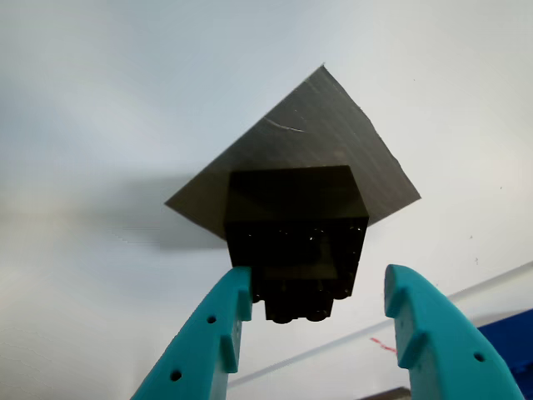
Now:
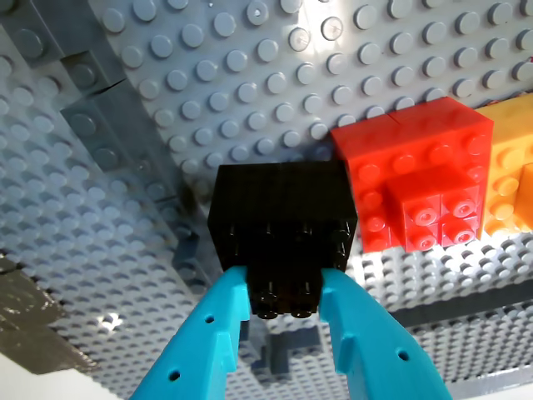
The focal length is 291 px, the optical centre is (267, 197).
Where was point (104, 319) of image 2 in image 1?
out of view
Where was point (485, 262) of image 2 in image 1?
out of view
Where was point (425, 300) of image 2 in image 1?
out of view
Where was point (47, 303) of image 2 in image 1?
out of view
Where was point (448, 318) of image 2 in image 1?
out of view
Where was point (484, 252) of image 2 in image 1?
out of view
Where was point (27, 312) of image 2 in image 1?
out of view
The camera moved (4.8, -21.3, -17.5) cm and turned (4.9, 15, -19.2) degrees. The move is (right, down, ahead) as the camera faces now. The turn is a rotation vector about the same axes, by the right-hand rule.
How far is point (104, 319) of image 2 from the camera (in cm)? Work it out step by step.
Match in image 1: out of view, so can't triangulate
Depth by eye ≈ 12.1 cm
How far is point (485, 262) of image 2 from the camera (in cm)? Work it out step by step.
Match in image 1: out of view, so can't triangulate
Depth by eye ≈ 10.9 cm
